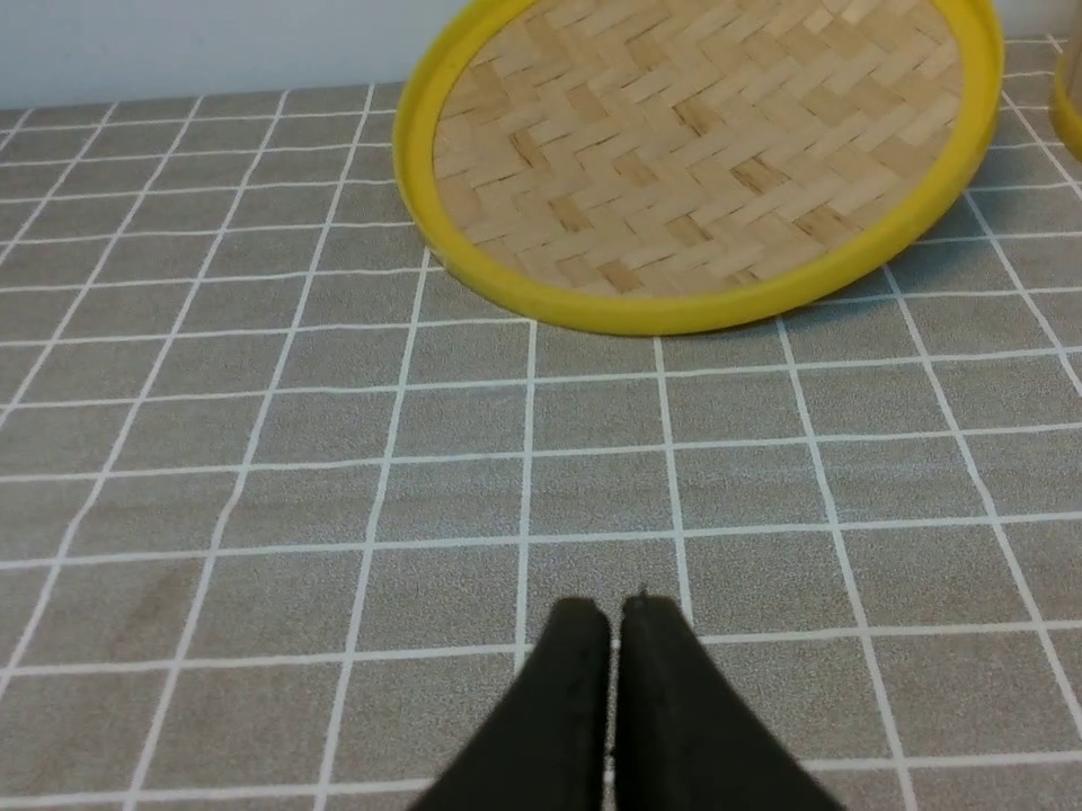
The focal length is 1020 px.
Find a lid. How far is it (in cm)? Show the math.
Location: (699, 146)
Edges: (395, 168), (977, 168)
Span in pixels = 977 - 395 = 582 px
True span ≈ 24.2 cm
Depth = focal length × true span / span in pixels = 1020 × 24.2 / 582 = 42.4 cm
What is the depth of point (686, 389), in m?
0.362
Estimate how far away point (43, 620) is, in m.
0.298
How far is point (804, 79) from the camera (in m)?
0.457
